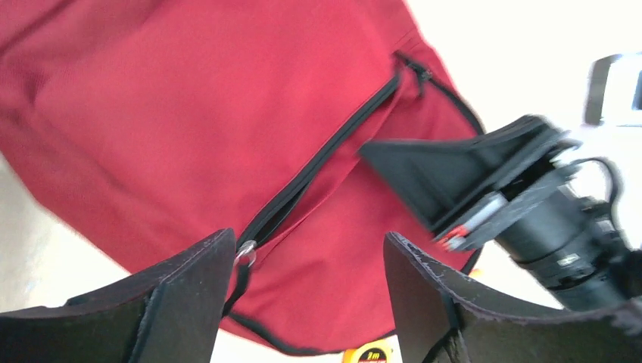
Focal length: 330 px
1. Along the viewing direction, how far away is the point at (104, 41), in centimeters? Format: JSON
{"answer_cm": 22.0}
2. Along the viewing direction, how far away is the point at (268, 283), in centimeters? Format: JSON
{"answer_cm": 27.7}
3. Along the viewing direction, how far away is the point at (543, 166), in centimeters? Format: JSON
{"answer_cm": 19.6}
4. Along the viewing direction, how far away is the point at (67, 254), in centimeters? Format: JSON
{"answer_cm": 28.3}
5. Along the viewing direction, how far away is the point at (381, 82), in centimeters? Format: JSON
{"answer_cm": 25.7}
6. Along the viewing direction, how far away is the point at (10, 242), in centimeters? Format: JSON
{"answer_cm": 26.9}
